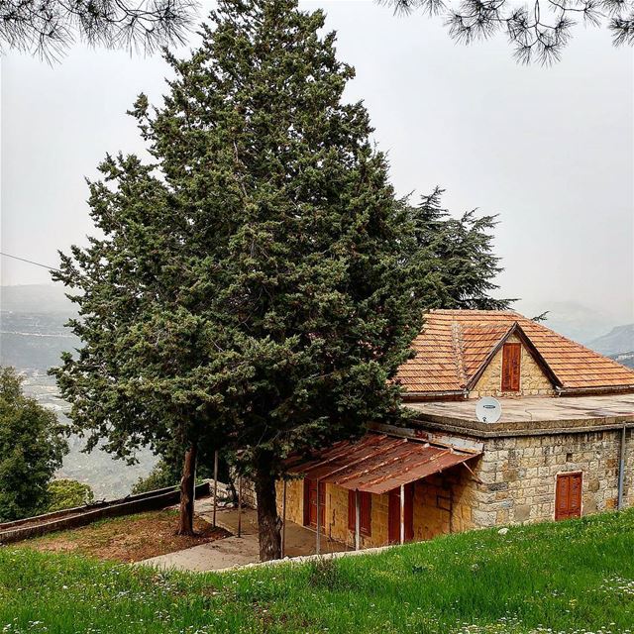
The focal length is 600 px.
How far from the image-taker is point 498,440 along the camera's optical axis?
12.8 meters

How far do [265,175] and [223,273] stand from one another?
2578mm

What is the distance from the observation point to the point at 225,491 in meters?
23.4

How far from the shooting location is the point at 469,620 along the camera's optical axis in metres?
5.46

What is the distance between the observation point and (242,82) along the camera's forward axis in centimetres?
1452

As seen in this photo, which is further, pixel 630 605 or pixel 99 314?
pixel 99 314

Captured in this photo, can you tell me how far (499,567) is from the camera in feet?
22.8

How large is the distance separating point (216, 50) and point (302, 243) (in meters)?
5.41

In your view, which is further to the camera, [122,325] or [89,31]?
[122,325]

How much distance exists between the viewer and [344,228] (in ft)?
44.1

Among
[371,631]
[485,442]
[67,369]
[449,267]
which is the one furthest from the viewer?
[449,267]

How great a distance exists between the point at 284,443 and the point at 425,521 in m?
4.68

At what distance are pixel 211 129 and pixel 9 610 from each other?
11262 mm

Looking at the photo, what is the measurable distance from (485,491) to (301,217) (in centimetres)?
713

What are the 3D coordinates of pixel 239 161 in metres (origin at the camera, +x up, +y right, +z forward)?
(3.33, -1.67, 12.81)

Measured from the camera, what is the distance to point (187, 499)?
18.3m

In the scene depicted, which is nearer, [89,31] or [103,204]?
[89,31]

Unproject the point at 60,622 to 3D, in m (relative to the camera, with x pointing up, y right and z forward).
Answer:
(-2.65, -2.22, 5.17)

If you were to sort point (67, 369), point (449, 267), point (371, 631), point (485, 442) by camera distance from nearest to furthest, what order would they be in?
point (371, 631), point (485, 442), point (67, 369), point (449, 267)

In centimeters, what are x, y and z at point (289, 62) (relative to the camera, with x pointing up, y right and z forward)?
(598, -64, 1402)

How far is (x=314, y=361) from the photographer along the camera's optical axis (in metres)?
12.8

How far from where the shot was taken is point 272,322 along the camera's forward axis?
12.4 m

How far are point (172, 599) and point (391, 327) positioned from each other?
343 inches
